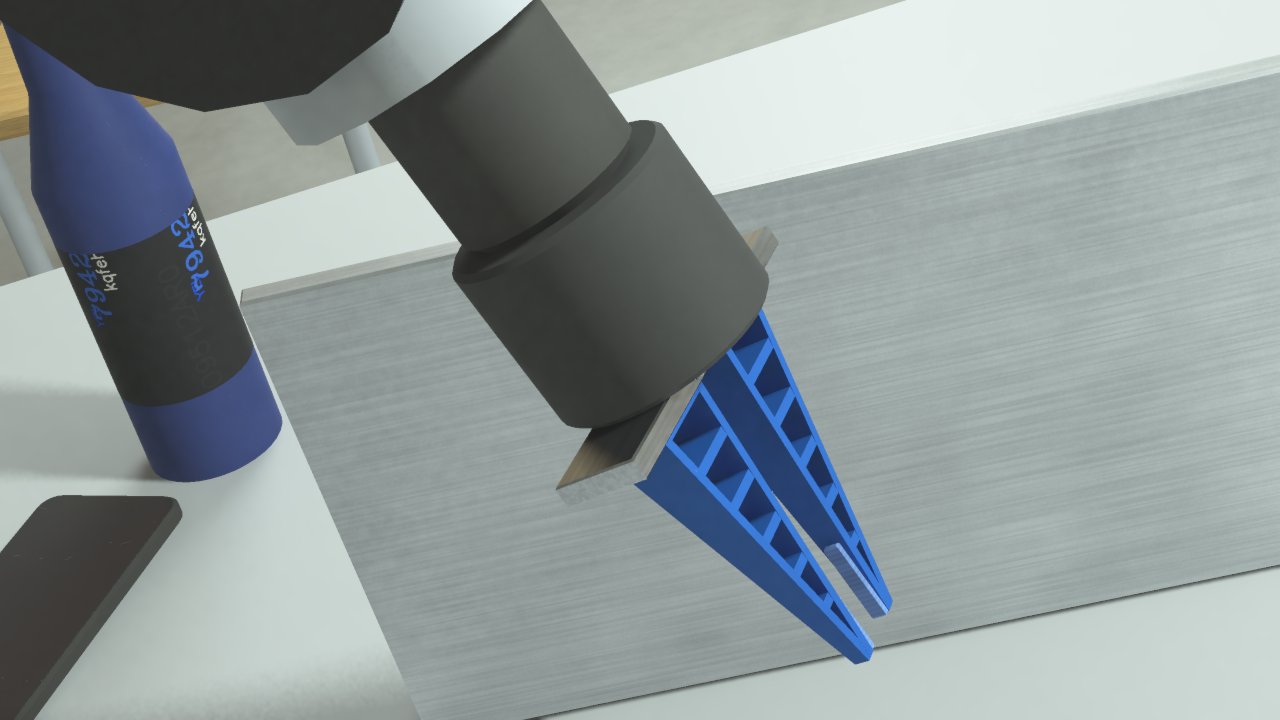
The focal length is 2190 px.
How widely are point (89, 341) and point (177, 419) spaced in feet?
0.55

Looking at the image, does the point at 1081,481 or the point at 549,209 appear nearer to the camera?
the point at 549,209

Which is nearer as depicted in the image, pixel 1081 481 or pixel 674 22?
pixel 1081 481

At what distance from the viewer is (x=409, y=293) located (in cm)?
63.4

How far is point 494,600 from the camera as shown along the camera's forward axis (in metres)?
0.71

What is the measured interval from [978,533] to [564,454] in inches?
5.49

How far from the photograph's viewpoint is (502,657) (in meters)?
0.73

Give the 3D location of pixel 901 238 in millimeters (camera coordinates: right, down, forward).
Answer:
(76, -35, 632)

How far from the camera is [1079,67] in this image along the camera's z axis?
105.6 centimetres

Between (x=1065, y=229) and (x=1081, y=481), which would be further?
(x=1081, y=481)

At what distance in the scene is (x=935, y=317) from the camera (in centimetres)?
65.2

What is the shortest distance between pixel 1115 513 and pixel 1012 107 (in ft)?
1.22

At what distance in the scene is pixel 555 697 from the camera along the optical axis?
0.74m

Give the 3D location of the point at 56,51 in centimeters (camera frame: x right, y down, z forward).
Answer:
(-12.0, -6.4, 45.0)

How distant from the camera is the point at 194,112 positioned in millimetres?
3326

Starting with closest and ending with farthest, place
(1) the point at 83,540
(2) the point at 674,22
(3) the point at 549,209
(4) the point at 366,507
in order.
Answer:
(3) the point at 549,209 < (4) the point at 366,507 < (1) the point at 83,540 < (2) the point at 674,22

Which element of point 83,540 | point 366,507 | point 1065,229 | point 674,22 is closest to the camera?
point 1065,229

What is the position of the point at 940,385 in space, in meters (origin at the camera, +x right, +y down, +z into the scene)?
(0.092, 0.008, 0.668)

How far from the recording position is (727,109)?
3.632ft

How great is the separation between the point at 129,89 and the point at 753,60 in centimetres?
72.1

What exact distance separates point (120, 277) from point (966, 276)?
38.3 cm

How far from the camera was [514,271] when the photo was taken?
48.6cm

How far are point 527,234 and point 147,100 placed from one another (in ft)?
6.02
